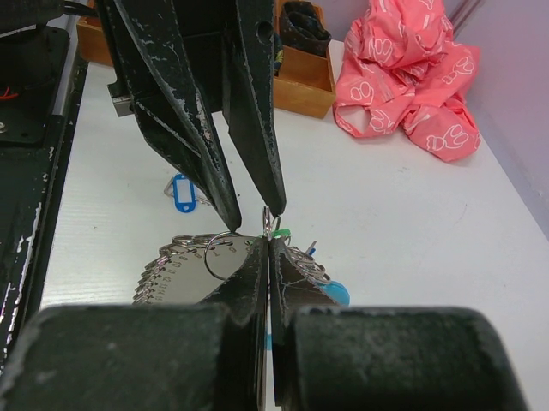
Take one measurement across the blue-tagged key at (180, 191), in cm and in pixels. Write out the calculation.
True span: about 4.2 cm
Edge pixels: (170, 181), (196, 207)
Span in pixels = sqrt((196 - 170)^2 + (207 - 181)^2) = 37 px
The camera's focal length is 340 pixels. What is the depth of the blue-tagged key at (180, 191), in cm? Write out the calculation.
Depth = focal length * true span / span in pixels = 340 * 4.2 / 37 = 38.6 cm
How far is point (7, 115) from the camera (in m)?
0.341
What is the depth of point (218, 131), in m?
0.437
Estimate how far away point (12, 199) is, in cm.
30.5
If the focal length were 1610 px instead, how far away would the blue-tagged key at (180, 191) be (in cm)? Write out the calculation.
Depth = focal length * true span / span in pixels = 1610 * 4.2 / 37 = 182.8 cm
